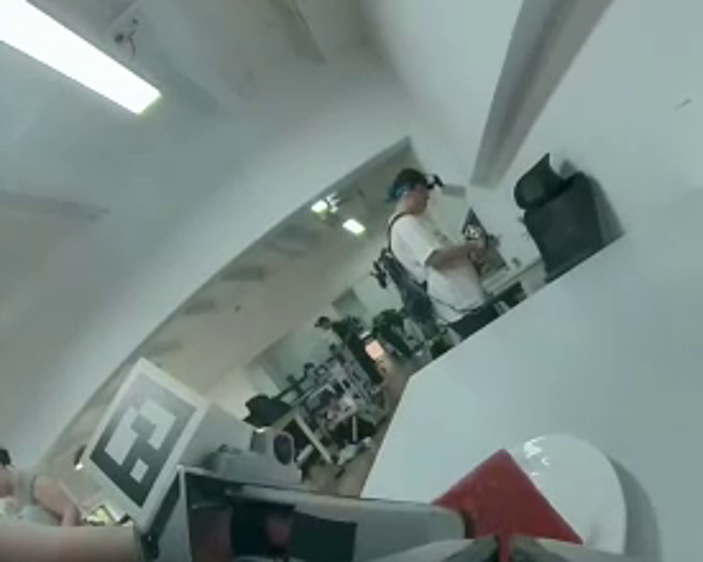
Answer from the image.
Distance from the meat at x=512, y=491 to pixel x=648, y=251? I need it in meters.
=> 0.60 metres
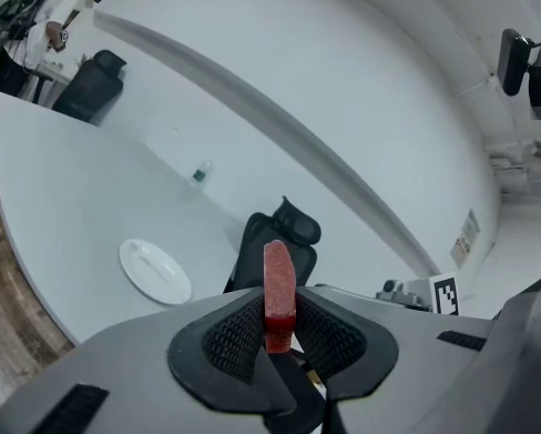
Distance from the meat at x=277, y=291 to pixel x=204, y=264? I need it in meters.
=> 0.40 metres
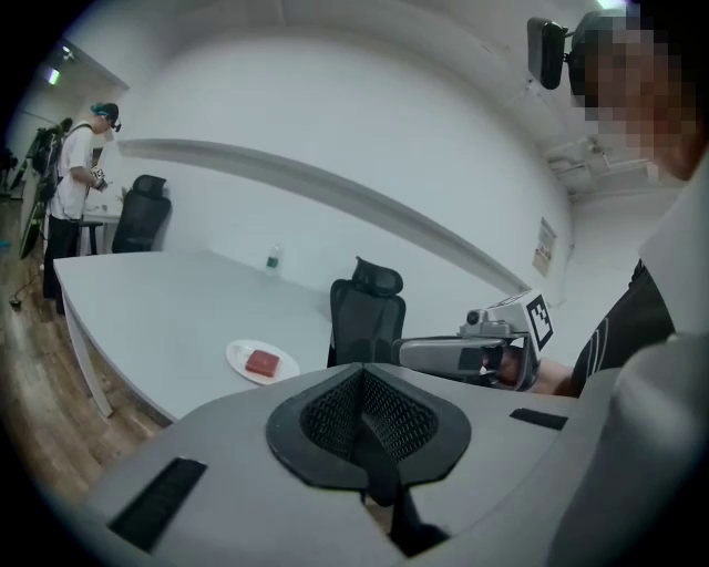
Distance from pixel x=268, y=292 to the small bottle at x=273, y=261? I need it in meters.
=> 0.33 metres
